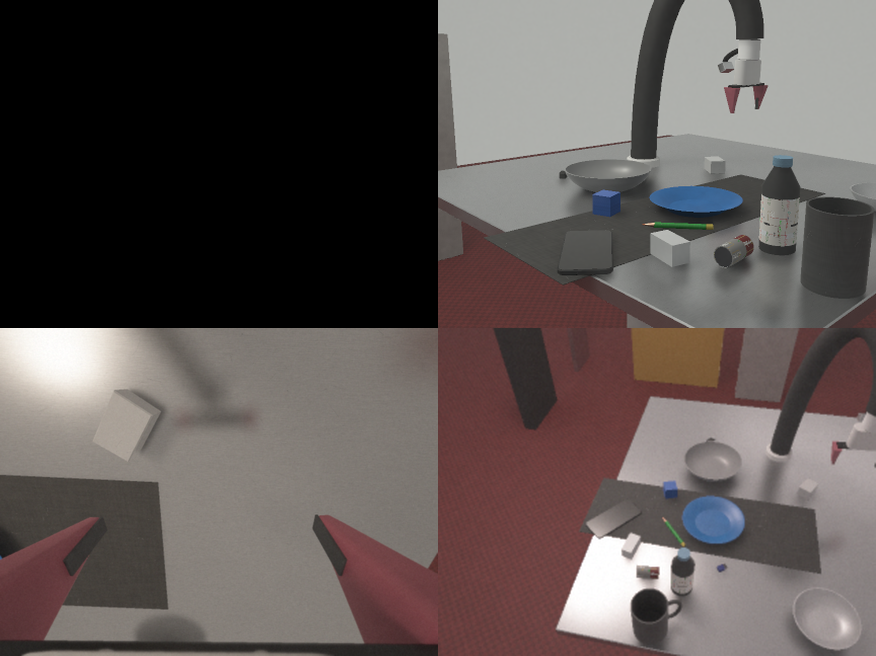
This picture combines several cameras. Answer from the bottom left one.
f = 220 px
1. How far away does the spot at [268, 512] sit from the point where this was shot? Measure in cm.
29.2
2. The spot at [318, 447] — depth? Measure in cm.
25.4
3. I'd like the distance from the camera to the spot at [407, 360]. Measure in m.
0.216
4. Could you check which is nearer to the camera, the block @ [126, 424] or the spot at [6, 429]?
block @ [126, 424]
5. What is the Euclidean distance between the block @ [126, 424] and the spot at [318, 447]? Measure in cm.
20.5
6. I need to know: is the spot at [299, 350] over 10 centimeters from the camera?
Yep
